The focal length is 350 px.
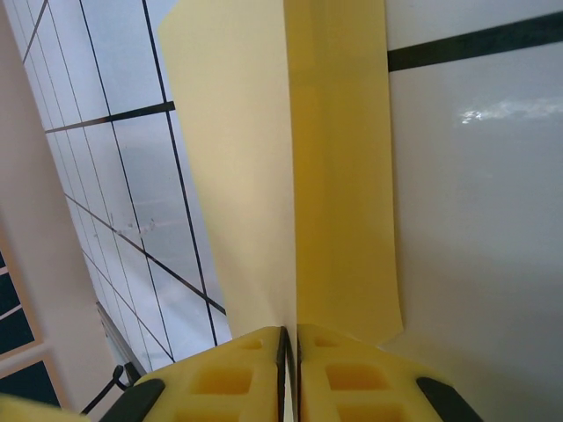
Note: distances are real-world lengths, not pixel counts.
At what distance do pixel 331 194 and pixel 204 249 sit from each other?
101 millimetres

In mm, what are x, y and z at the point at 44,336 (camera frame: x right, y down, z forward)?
(-428, 220, 621)

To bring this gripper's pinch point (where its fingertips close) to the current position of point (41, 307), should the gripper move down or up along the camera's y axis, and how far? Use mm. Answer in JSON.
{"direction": "down", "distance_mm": 130}

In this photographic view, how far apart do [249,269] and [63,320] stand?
656mm

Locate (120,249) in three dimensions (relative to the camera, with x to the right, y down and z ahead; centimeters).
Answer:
(-15.5, 3.3, 33.4)

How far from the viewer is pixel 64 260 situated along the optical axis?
2.013 ft

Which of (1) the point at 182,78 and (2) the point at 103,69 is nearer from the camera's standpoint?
(1) the point at 182,78

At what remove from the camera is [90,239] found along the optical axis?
48.6 centimetres

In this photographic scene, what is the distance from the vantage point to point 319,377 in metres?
0.06

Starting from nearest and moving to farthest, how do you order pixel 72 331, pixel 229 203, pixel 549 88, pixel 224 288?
pixel 549 88 → pixel 229 203 → pixel 224 288 → pixel 72 331

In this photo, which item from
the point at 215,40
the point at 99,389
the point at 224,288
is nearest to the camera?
the point at 215,40

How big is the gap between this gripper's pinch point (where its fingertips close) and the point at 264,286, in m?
0.04

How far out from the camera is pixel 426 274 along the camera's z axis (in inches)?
3.00

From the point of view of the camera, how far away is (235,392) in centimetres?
7.0

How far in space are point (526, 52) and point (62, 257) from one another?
0.71m

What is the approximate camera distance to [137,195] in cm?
23.5

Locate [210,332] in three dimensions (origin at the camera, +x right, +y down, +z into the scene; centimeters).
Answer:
(-4.0, 6.8, 19.9)

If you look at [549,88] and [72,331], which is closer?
[549,88]

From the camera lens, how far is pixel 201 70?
0.396 feet

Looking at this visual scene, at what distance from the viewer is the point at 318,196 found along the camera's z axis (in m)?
0.09

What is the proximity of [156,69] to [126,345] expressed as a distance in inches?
18.49

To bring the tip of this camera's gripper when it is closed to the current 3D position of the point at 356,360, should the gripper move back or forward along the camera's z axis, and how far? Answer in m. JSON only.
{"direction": "back", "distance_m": 0.024}

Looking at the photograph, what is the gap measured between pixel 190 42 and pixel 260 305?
100mm

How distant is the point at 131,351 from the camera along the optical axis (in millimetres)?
486

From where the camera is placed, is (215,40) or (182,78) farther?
(182,78)

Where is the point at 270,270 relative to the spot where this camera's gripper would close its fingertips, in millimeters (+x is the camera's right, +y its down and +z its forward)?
(-6, -15, 28)

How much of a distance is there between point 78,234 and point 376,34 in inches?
24.64
